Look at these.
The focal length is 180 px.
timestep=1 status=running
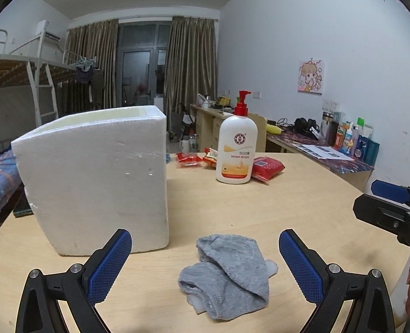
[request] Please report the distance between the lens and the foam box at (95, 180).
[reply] 5.6 in
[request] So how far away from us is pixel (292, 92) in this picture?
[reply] 56.6 in
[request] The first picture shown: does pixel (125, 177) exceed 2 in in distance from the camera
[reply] yes
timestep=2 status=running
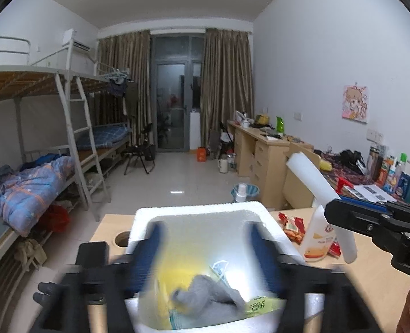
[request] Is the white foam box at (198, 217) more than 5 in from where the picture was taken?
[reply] yes
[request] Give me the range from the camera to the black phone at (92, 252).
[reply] 11.6 in
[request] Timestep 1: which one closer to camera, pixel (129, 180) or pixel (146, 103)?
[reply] pixel (129, 180)
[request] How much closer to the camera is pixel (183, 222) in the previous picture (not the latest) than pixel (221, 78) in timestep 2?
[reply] 117.3 in
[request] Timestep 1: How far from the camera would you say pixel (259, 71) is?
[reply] 76.1 in
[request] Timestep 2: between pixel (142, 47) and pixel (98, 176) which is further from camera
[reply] pixel (142, 47)
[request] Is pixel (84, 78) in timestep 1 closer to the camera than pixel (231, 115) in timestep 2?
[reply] yes
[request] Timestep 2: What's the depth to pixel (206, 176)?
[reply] 102.9 in
